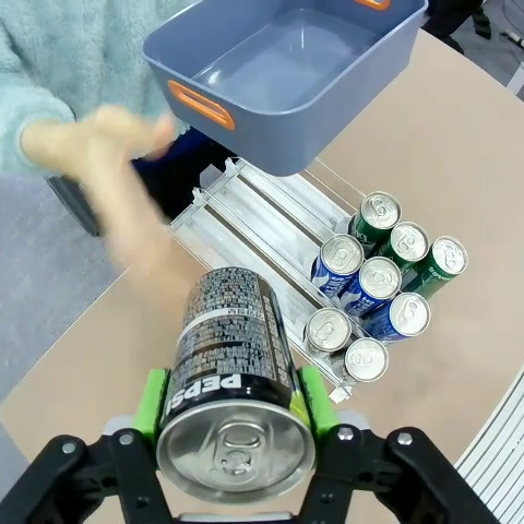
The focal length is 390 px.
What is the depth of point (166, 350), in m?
0.577
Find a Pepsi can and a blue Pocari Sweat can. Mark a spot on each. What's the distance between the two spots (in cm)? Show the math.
Pepsi can: at (403, 319), depth ≈ 42.1 cm
Blue Pocari Sweat can: at (340, 259), depth ≈ 45.1 cm
Offset in the image plane ≈ 9.8 cm
Depth offset = 45.1 - 42.1 = 3.0 cm
Distance = sqrt(offset in the image plane^2 + depth offset^2) = sqrt(9.8^2 + 3.0^2) = 10.2 cm
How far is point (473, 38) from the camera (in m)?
1.861
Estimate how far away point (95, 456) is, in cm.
10.0
